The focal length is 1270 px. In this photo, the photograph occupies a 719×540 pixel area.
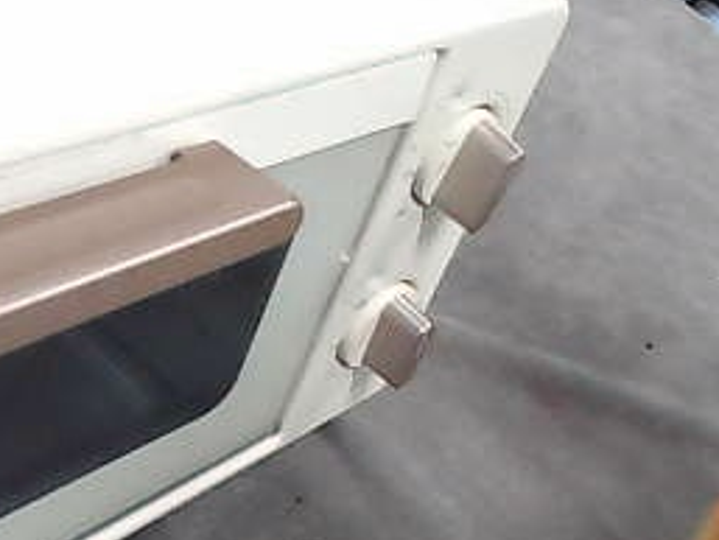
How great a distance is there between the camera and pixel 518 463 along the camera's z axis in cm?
53.7

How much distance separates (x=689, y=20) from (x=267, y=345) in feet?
2.159

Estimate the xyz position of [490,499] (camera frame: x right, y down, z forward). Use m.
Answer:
(0.053, 0.094, 0.515)

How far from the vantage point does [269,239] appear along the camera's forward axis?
29.0 centimetres

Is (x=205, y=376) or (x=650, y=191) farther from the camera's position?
(x=650, y=191)

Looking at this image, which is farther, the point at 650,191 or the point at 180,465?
the point at 650,191

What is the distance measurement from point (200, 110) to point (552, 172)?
1.515 feet

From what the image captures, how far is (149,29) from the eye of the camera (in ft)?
0.974

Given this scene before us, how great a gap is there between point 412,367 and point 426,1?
14.1 centimetres

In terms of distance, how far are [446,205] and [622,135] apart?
0.414 m

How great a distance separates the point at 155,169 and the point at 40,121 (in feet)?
0.094

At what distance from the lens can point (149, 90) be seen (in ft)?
0.921

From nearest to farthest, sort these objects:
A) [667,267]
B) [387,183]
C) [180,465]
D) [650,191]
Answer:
[387,183], [180,465], [667,267], [650,191]

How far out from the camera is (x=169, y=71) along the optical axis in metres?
0.288

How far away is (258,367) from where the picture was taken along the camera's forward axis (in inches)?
16.21

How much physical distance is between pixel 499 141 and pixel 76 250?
171mm

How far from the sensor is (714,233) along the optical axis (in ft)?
2.434

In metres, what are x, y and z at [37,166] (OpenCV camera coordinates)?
(-0.060, -0.019, 0.261)

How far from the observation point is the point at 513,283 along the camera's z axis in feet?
2.086

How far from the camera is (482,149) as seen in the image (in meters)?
0.392

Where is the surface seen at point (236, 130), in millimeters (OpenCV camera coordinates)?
(-27, -31, 304)

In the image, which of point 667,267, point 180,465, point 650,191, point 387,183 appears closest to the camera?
point 387,183

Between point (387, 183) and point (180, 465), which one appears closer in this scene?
point (387, 183)
